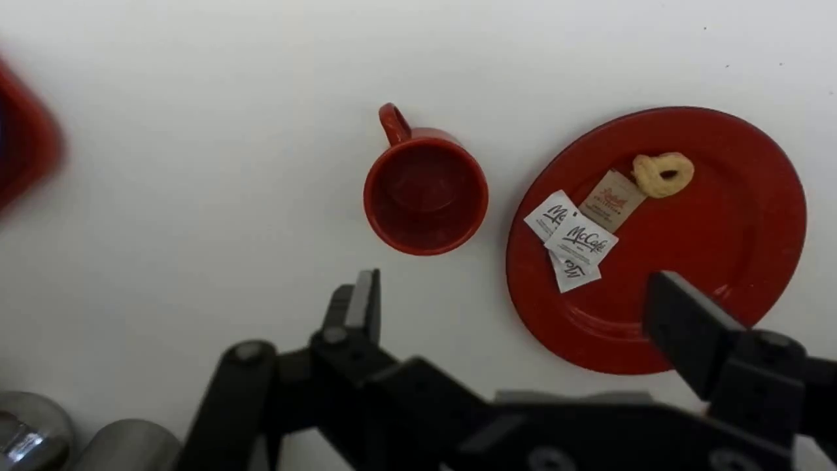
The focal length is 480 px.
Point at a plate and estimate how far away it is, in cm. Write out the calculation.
Pixel: (719, 233)
Edge pixels: (516, 309), (791, 165)
Size in the image = √((791 - 516)² + (309 - 165)²) = 310 px
Actual size ≈ 26.0 cm
Depth = focal length · actual size / size in the image = 480 · 26.0 / 310 = 40.3 cm
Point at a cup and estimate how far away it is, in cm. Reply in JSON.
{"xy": [426, 188], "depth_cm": 43.1}
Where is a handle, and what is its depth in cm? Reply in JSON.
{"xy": [396, 128], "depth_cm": 35.4}
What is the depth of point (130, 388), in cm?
52.3
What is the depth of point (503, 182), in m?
0.430
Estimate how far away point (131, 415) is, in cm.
53.7
